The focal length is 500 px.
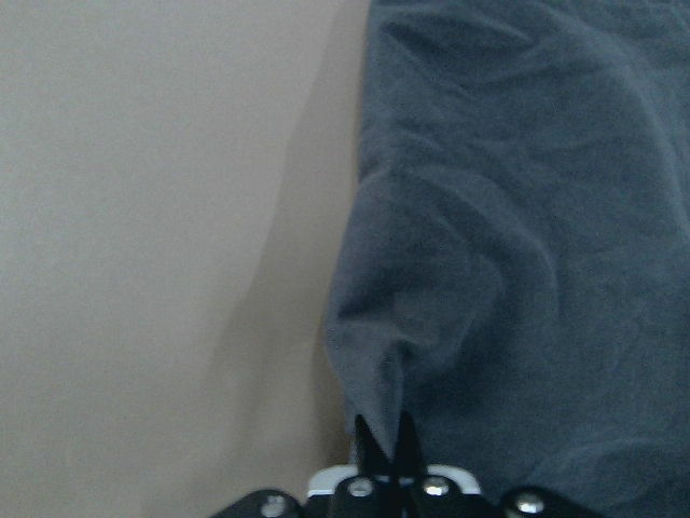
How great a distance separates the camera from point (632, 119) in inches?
7.92

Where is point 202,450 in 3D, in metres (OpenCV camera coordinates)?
(-0.042, 0.055, 0.145)

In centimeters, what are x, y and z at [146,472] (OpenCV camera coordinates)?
(-5.5, 5.8, 13.9)

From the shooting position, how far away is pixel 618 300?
193mm

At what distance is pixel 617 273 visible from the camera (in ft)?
0.637

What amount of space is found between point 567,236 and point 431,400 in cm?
8.3

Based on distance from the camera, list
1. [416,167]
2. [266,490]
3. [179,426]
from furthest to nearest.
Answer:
[416,167], [179,426], [266,490]

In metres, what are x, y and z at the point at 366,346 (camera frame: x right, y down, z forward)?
(0.006, 0.026, 0.151)

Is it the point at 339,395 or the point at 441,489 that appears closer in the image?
the point at 441,489

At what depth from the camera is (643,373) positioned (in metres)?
0.192

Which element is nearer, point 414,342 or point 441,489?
point 441,489

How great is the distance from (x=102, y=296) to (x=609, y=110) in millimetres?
196

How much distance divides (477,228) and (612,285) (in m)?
0.064

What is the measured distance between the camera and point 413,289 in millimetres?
164

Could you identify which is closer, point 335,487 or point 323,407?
point 335,487

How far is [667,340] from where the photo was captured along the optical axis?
0.647 feet

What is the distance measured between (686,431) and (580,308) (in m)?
0.065

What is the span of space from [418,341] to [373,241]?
35 mm

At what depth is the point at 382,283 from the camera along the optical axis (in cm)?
16.0

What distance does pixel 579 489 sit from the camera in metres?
0.178

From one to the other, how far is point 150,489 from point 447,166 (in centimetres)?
13.7

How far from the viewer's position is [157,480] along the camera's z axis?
140 millimetres

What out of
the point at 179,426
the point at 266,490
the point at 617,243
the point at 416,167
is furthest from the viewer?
the point at 617,243
